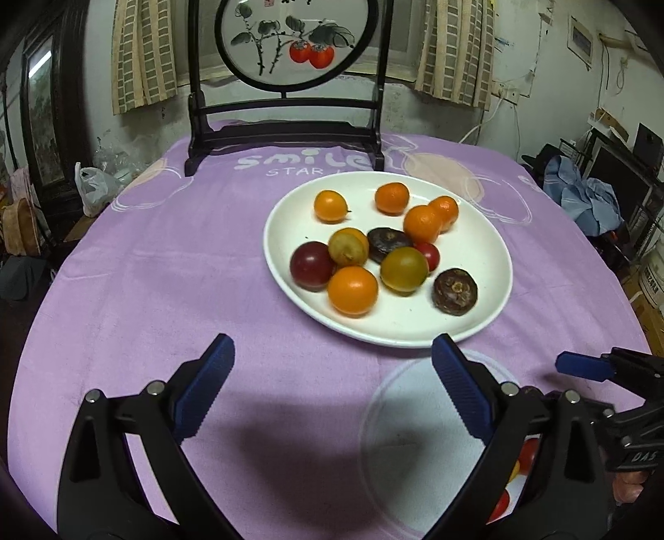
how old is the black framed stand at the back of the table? i can't tell its age from a photo.
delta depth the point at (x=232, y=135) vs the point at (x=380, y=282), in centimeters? 18.9
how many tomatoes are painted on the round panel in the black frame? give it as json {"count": 2}
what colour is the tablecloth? light purple
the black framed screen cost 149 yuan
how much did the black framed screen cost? 149 yuan
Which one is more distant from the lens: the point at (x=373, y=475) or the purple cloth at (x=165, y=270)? purple cloth at (x=165, y=270)
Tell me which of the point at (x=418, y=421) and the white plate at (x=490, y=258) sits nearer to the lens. point at (x=418, y=421)
